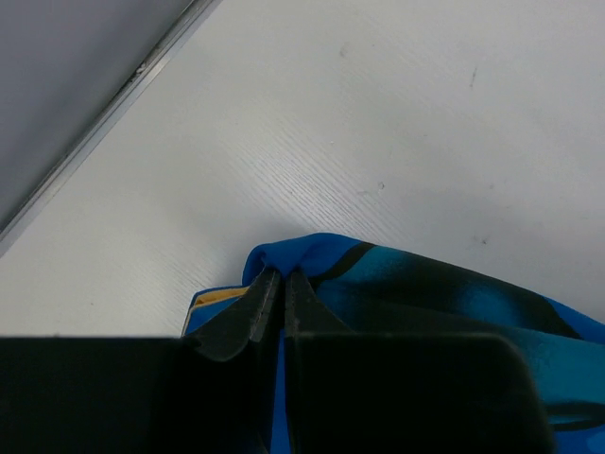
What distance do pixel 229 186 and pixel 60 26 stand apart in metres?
0.150

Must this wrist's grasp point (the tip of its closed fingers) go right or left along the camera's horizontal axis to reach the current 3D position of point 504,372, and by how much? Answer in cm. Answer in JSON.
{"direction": "right", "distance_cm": 2.4}

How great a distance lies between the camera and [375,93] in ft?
0.970

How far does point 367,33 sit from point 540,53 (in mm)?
144

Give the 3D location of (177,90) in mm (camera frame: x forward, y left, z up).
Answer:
(293, 96, 114)

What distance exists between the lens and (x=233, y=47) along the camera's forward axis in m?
0.293

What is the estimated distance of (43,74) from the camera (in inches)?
9.94

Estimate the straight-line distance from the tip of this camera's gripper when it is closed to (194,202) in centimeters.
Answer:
16.9

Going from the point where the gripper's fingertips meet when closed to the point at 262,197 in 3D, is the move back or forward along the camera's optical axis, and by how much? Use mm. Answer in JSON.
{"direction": "forward", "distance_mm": 146}

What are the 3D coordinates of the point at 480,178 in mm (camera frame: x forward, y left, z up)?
(299, -149, 45)

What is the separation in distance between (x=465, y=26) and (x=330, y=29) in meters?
0.111

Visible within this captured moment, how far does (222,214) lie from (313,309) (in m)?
0.211

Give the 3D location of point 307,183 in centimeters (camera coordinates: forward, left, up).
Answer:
(29.6, -0.8, 4.0)

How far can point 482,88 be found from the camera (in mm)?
298

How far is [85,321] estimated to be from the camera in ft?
0.964

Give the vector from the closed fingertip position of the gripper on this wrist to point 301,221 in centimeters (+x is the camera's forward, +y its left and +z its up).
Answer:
(14.7, -0.8, 2.6)

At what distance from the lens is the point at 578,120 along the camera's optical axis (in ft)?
0.986

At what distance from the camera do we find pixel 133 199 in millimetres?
293

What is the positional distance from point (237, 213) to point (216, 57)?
0.412ft

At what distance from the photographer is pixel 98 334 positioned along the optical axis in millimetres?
295

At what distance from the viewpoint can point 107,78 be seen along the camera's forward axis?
0.978 ft

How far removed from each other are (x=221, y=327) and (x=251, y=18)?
0.934ft
